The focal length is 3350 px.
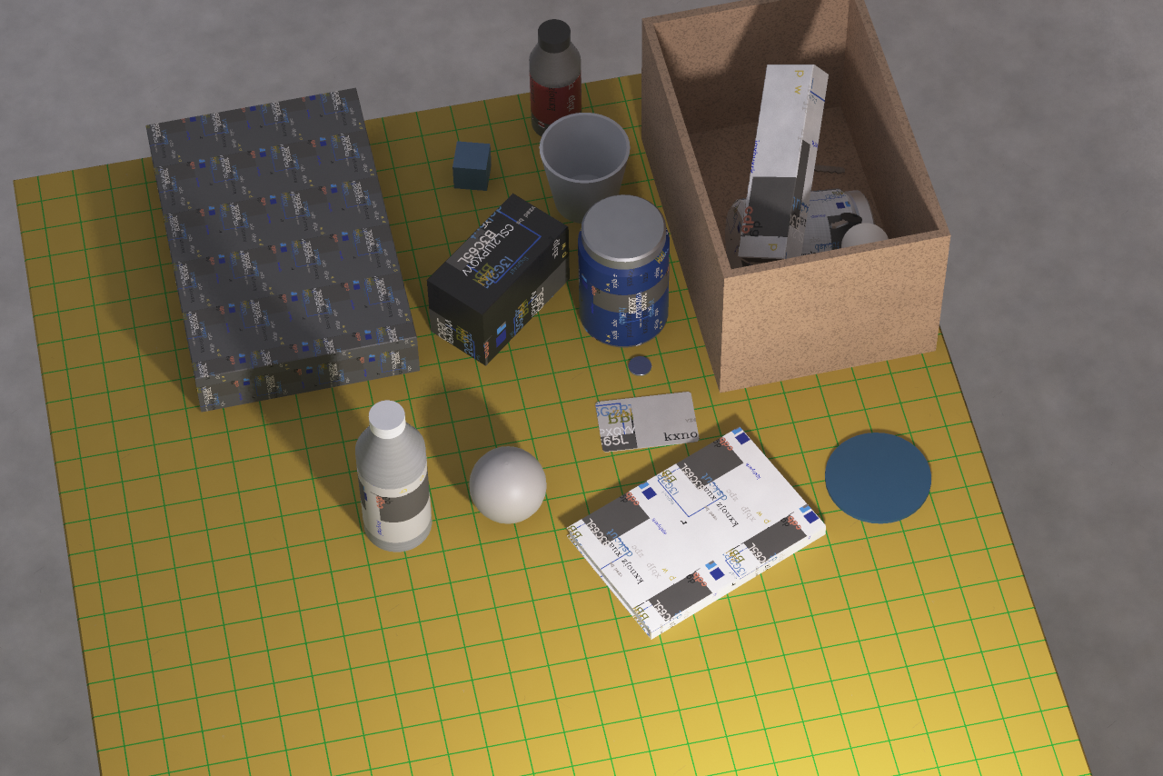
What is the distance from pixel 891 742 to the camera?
277.8 cm

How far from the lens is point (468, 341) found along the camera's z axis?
117.69 inches

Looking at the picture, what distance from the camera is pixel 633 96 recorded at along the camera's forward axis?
10.431 ft

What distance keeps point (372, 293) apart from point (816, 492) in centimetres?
43.3

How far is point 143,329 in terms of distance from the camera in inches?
119.26

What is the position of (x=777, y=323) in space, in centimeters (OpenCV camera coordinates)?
(17.0, -5.6, 291.5)

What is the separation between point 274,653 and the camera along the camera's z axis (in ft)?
9.29

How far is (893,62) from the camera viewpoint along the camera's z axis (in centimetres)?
411.0

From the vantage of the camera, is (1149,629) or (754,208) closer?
(754,208)

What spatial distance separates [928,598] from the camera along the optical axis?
9.375 feet

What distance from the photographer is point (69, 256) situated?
3.08 meters

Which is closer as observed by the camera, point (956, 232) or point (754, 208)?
point (754, 208)

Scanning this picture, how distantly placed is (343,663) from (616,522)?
266 millimetres

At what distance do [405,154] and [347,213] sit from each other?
0.13m

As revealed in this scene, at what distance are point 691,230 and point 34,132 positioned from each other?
1347 millimetres

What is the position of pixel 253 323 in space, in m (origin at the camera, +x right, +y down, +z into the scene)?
(-0.290, -0.058, 2.967)

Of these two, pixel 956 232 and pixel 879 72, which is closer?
pixel 879 72
